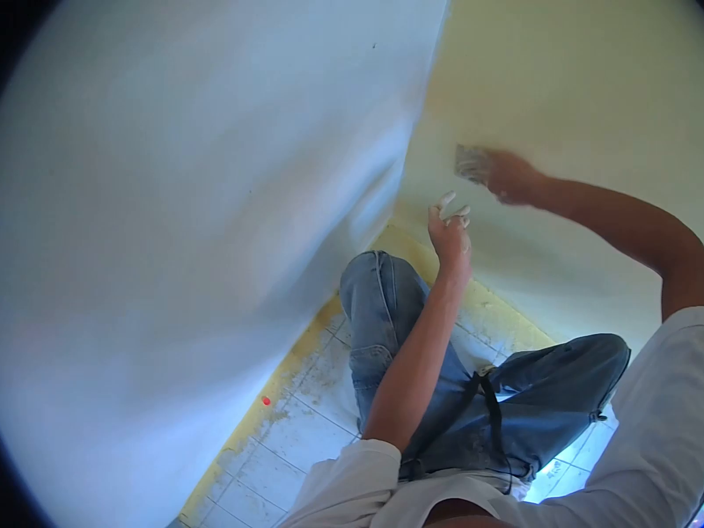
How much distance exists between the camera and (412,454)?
365 mm

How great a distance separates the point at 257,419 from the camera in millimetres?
920

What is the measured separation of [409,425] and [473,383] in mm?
171

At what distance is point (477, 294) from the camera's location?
3.252ft

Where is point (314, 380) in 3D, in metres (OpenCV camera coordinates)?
(-0.150, 0.444, 0.958)

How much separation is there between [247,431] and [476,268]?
3.771 ft

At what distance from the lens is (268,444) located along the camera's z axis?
0.897 m

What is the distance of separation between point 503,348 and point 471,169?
0.805 metres

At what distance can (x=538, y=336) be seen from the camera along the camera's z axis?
3.098 ft

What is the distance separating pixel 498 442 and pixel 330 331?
71.9 centimetres

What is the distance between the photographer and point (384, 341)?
15.81 inches

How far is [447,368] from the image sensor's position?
0.428 meters

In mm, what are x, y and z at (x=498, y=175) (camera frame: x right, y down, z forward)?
(248, -153, 394)

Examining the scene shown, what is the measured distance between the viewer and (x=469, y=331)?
0.960 m

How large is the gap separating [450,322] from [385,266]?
0.443 ft

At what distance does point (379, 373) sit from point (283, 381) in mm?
704

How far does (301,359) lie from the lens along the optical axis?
0.980m

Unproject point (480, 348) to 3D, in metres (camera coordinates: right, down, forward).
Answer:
(0.511, 0.341, 0.957)
